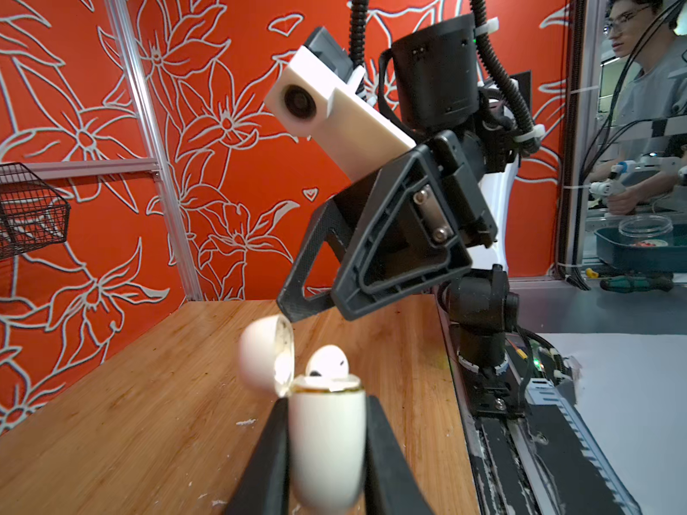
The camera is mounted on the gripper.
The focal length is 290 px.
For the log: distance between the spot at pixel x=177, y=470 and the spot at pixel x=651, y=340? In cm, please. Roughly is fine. 70 cm
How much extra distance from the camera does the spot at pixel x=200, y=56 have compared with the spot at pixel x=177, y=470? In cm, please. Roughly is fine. 34 cm
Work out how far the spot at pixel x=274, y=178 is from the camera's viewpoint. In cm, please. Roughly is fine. 77 cm
